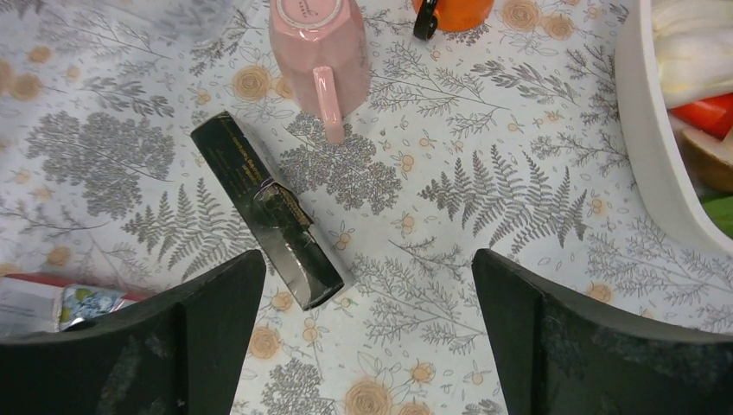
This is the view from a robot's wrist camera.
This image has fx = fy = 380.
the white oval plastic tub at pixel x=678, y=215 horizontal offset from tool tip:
9.5 in to the right.
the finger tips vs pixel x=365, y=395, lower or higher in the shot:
Higher.
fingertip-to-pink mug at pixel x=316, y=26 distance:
7.7 in.
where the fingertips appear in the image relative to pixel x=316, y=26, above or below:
Below.
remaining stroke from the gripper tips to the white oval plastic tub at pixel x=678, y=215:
4.0 in.
